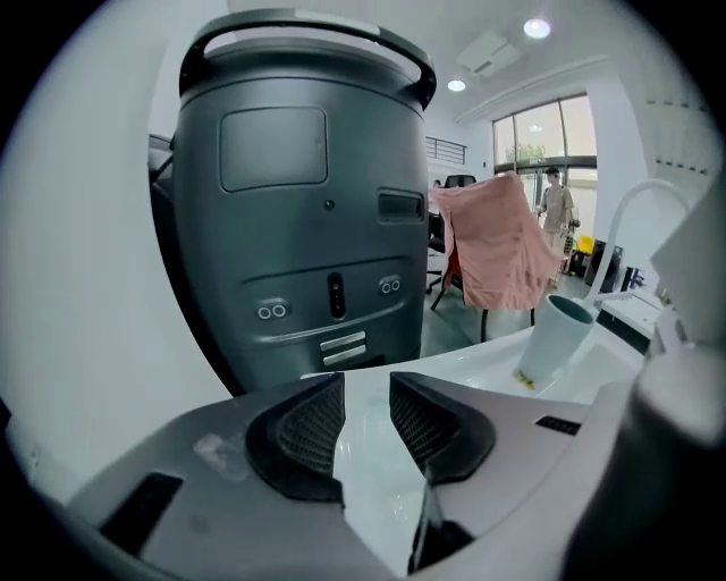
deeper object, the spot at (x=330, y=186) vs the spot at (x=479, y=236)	spot at (x=479, y=236)
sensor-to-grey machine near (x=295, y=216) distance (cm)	24
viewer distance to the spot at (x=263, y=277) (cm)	25
